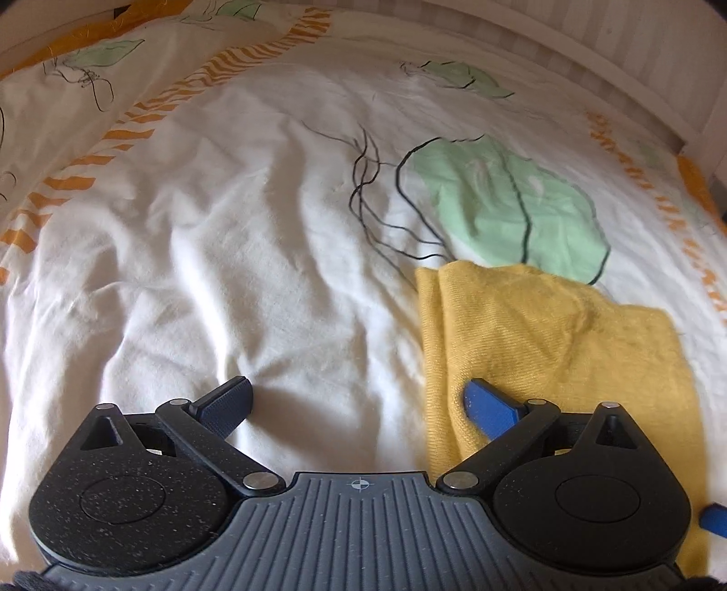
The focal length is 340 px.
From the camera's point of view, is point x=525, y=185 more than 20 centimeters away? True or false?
true
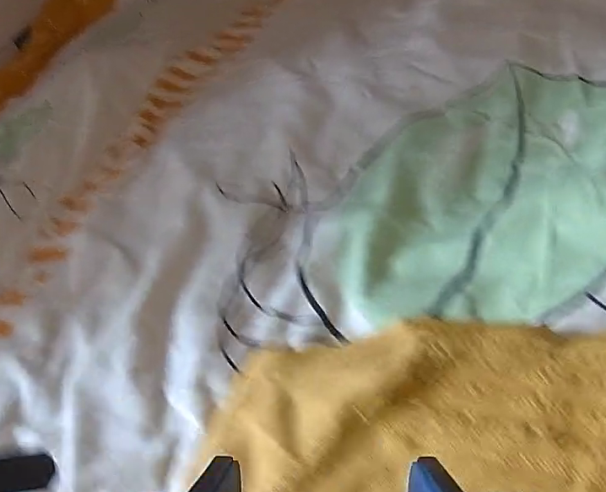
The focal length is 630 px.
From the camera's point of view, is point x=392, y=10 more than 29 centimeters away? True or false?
true
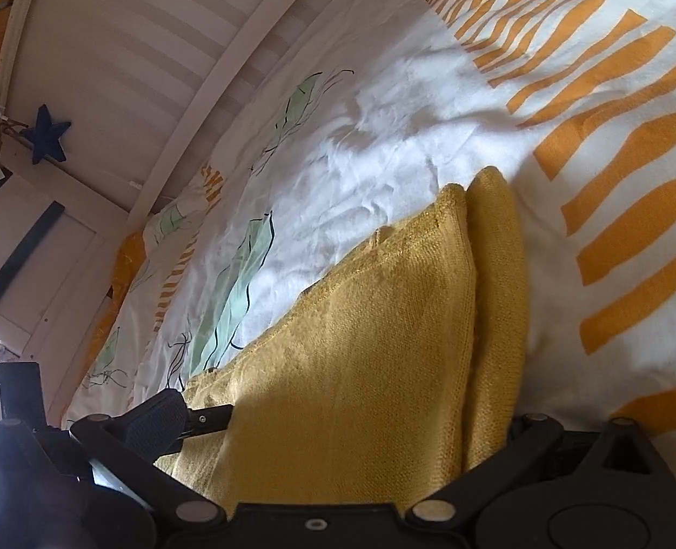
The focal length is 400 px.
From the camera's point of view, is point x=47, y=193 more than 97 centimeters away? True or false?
true
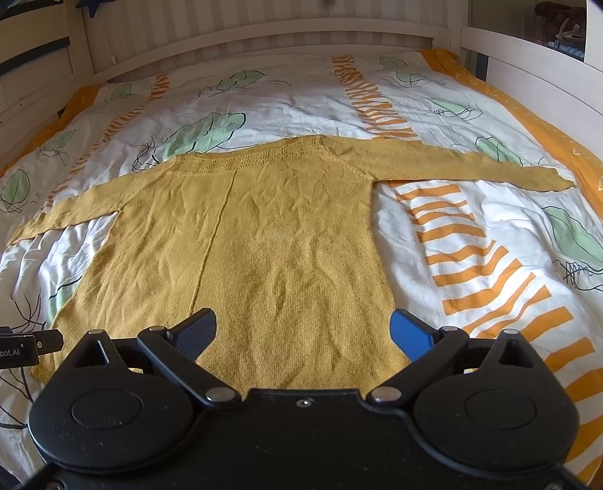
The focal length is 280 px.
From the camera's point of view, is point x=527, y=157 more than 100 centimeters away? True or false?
false
